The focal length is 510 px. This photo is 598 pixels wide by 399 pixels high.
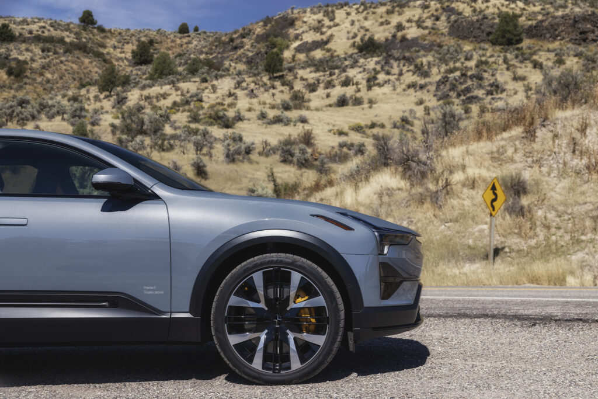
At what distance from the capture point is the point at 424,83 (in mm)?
42781

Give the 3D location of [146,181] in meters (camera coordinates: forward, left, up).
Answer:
(3.59, 1.07, 0.13)

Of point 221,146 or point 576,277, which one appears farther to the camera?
point 221,146

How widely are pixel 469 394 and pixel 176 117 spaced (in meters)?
34.9

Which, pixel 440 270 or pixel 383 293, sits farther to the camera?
pixel 440 270

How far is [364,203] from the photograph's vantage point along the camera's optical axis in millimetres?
17656

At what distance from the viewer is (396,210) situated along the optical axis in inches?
660

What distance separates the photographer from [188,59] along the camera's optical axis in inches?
2815

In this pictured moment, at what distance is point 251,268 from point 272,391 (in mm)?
810

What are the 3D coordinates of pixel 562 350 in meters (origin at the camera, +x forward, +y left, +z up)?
(4.43, -2.27, -1.30)

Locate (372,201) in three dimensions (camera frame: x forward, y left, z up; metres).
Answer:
(17.58, -2.53, -0.06)

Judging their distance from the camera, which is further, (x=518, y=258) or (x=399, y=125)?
(x=399, y=125)

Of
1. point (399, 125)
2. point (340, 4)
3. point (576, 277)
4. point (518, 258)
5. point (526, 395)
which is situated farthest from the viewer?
point (340, 4)

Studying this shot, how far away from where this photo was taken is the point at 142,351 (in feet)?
15.0

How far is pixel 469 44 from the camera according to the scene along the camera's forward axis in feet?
176

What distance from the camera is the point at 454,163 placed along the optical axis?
17188mm

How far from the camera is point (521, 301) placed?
23.8ft

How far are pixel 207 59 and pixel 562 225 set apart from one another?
58.3 metres

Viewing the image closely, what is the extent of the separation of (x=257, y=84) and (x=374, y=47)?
55.6 feet

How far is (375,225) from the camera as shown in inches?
144

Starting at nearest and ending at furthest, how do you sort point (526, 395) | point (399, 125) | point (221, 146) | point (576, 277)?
point (526, 395), point (576, 277), point (221, 146), point (399, 125)

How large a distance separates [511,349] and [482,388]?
127cm

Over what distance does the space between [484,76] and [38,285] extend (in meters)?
41.5
